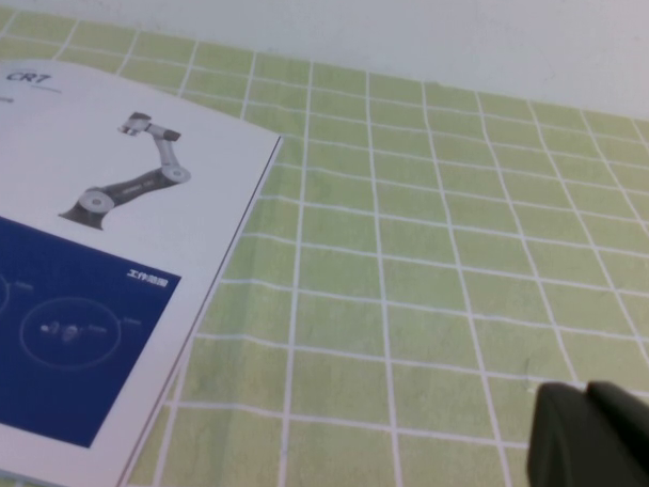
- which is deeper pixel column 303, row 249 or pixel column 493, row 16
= pixel column 493, row 16
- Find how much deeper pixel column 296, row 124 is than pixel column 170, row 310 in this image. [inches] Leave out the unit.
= 6.6
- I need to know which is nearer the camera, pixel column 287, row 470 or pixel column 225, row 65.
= pixel column 287, row 470
